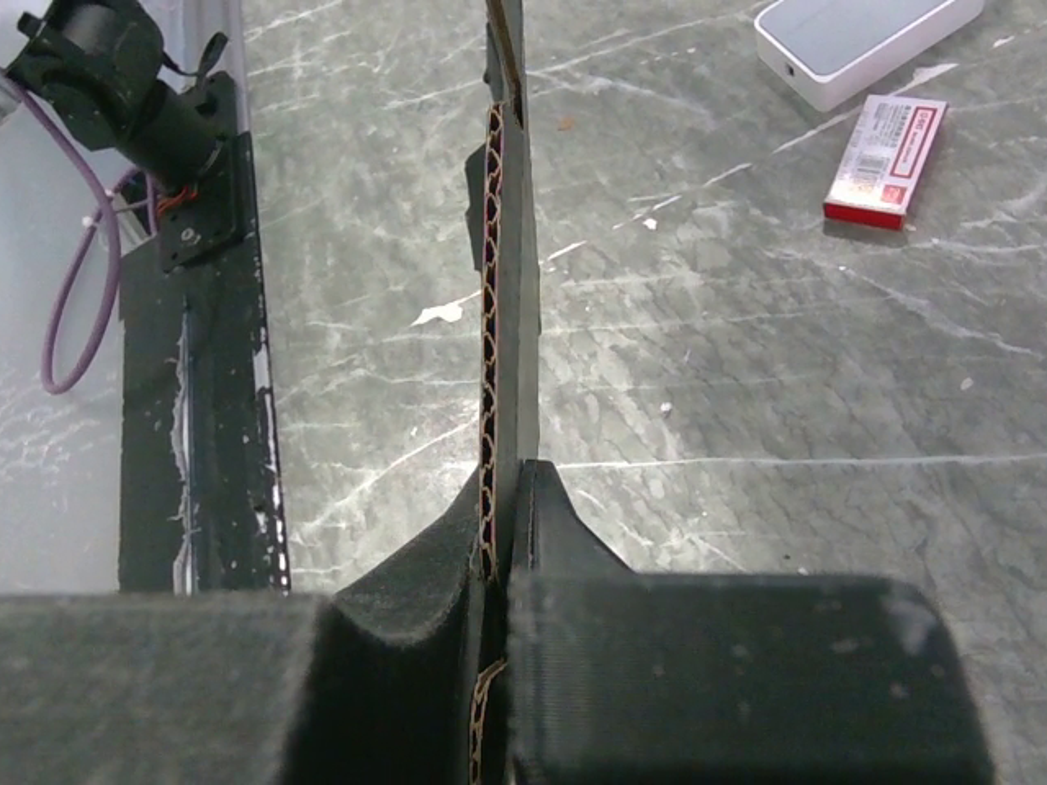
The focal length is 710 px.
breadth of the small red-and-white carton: 3.7 cm
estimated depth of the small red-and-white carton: 35.0 cm
